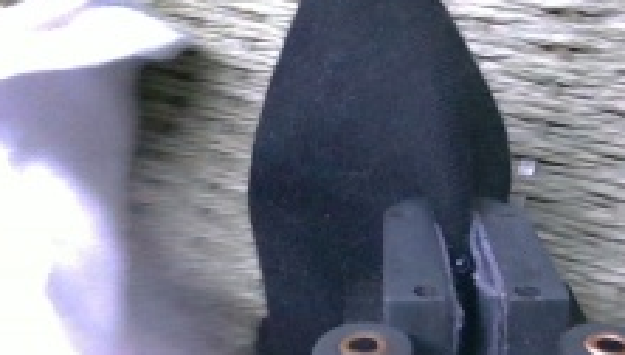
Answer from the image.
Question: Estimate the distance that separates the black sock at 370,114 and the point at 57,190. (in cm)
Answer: 9.3

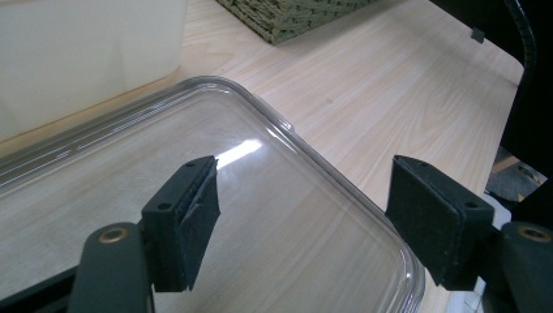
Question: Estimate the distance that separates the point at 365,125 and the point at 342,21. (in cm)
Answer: 16.5

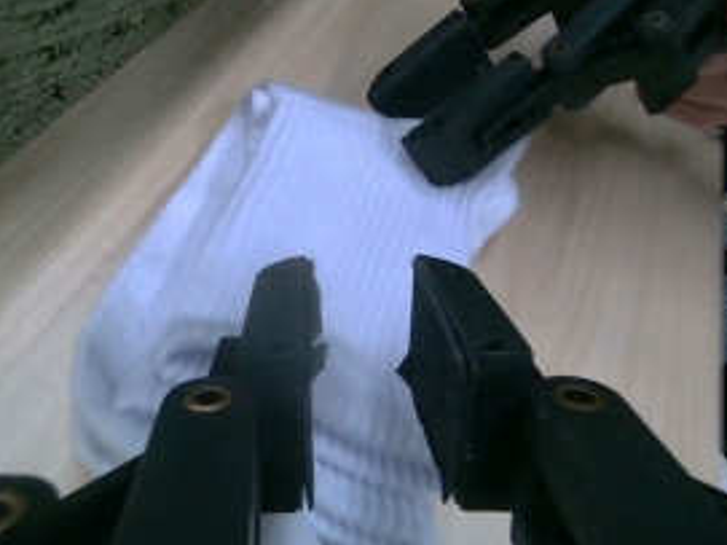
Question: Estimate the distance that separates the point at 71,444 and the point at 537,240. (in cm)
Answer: 16.3

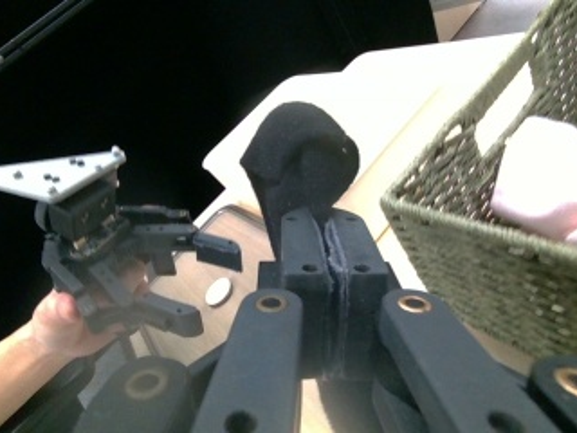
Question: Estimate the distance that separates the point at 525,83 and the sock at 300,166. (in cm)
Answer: 40.2

